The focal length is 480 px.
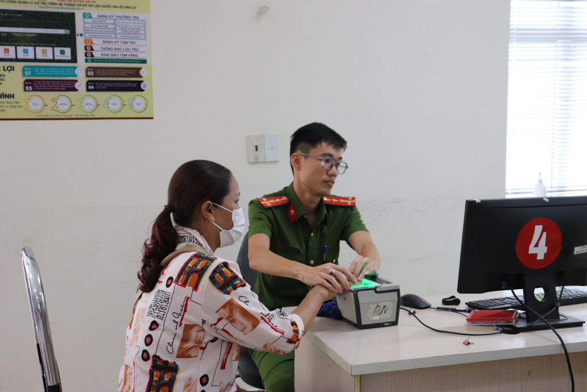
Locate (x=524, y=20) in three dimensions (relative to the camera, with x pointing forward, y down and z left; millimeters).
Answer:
(3105, -1141, -1510)

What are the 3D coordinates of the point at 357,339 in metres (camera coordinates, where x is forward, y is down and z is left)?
(1.41, 0.42, -0.19)

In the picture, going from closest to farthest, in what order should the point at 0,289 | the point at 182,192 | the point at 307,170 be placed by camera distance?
the point at 182,192
the point at 307,170
the point at 0,289

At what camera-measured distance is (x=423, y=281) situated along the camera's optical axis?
115 inches

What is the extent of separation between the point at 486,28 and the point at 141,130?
2.14m

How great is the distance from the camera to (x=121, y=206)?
249cm

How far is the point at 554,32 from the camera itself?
3.14 metres

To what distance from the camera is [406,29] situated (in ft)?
9.19

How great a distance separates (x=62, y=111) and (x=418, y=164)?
199 centimetres

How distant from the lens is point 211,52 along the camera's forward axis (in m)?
2.54

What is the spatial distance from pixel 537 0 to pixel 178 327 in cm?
312

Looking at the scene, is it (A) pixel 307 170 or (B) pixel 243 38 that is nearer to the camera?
(A) pixel 307 170

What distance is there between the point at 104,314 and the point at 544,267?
2.09m

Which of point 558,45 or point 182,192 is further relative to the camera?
point 558,45

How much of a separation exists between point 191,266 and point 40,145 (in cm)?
160

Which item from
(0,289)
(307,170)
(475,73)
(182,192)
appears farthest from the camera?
(475,73)

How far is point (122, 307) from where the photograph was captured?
2539mm

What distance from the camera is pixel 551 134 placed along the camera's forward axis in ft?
10.5

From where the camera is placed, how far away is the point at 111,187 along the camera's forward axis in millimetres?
2477

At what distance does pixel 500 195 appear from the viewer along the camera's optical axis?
3014 millimetres

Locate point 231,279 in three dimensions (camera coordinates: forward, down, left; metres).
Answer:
(1.25, 0.22, 0.16)

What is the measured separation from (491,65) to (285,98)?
1.33 metres

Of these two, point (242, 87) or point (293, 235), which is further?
point (242, 87)
